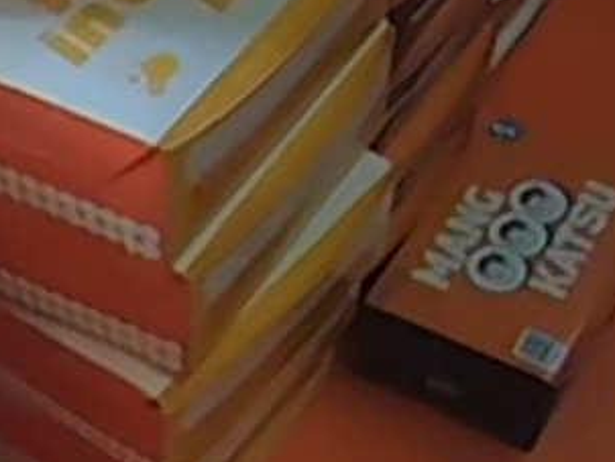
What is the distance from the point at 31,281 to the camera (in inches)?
23.65

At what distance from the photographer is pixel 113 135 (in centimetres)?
51.2

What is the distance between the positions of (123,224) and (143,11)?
0.077 m

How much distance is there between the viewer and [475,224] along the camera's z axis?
83.5cm

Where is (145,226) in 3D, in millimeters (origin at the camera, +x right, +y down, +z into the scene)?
(-58, -1, 535)

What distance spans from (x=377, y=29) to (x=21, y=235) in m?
0.180

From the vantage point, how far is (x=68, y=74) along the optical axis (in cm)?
52.4

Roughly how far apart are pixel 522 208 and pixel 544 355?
9.8 centimetres

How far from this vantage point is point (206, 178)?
52.4cm

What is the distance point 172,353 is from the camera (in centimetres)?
58.3

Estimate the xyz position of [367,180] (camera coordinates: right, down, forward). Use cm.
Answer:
(2.8, -2.3, 69.9)

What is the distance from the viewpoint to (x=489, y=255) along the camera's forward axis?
2.702ft

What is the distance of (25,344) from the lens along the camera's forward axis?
62.7 centimetres

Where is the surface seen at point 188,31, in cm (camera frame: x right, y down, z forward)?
(-4.2, -7.0, 53.7)

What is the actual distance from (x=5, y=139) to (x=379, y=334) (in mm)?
313

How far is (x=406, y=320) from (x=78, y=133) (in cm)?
31.2

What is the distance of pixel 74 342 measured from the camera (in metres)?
0.608

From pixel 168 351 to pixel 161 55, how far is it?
0.400 ft
